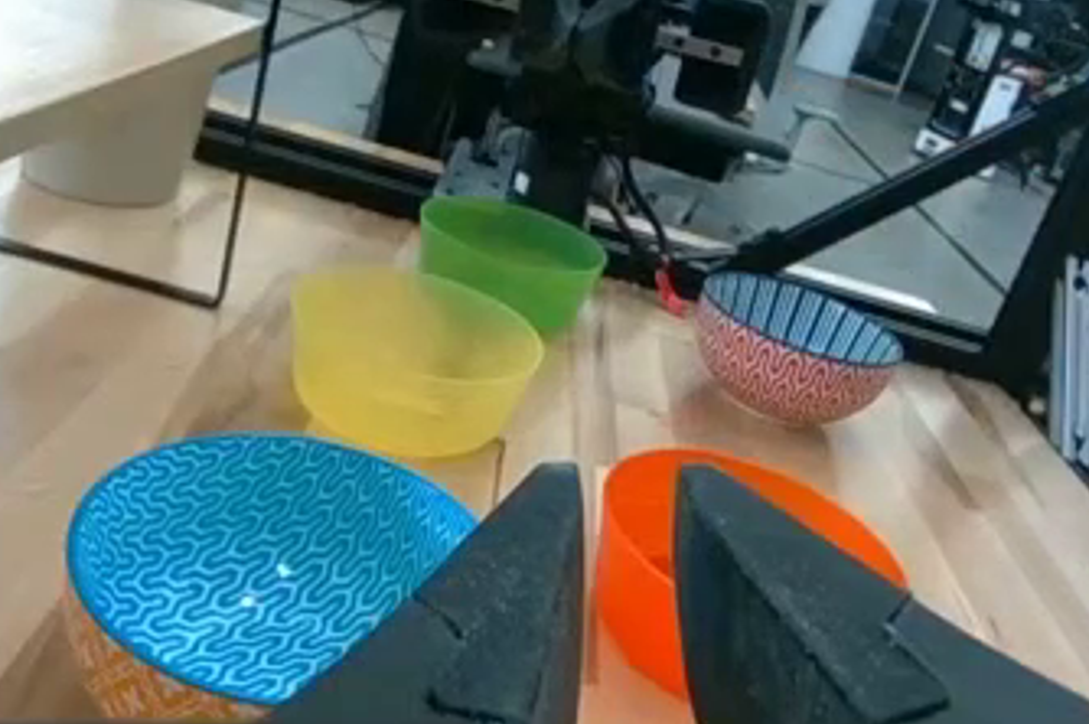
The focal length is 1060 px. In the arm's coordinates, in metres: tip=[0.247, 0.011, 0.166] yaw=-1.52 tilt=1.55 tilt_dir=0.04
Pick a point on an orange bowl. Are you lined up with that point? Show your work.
Orange bowl: pixel (624, 624)
Going straight down, the gripper lands: below the image
Error right in the image ≈ 0.069 m
Error up in the image ≈ 0.224 m
Image right, in the arm's axes = (cos(yaw), sin(yaw)) = (cos(-1.52), sin(-1.52)) = (0.051, -0.999)
Image up, in the arm's axes = (-sin(yaw), cos(yaw)) = (0.999, 0.051)
Move = error right × image right + error up × image up = 0.069 × (0.051, -0.999) + 0.224 × (0.999, 0.051) = (0.227, -0.058) m
Target = tip + move = (0.247, 0.011) + (0.227, -0.058) = (0.474, -0.047) m
Distance to move = √(0.227² + (-0.058)²) = 0.234 m
Lined up (within 0.02 m)? 0.234 ≥ 0.02, so no
